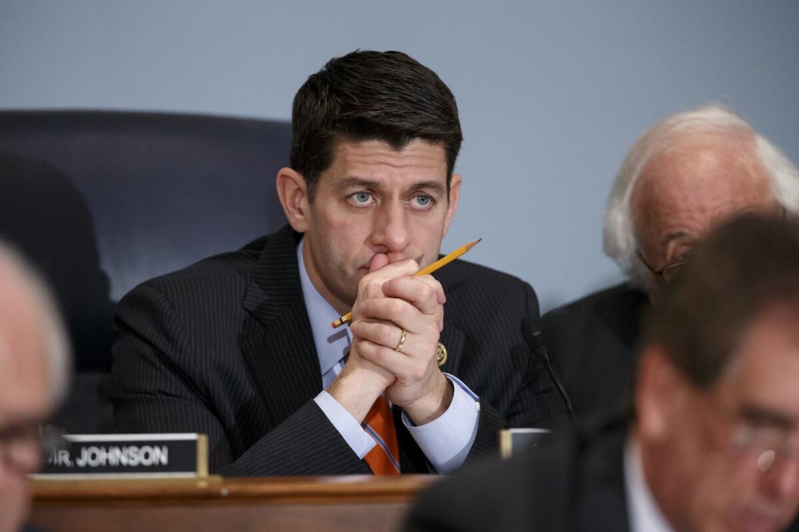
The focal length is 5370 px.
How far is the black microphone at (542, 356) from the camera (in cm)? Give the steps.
Opposite edges: (530, 316), (568, 417)
True size across the view ≈ 9.9 cm
Size in the image = √((568 - 530)² + (417 - 316)²) = 108 px
Depth = focal length × true size / size in the image = 5370 × 9.9 / 108 = 492.2 cm
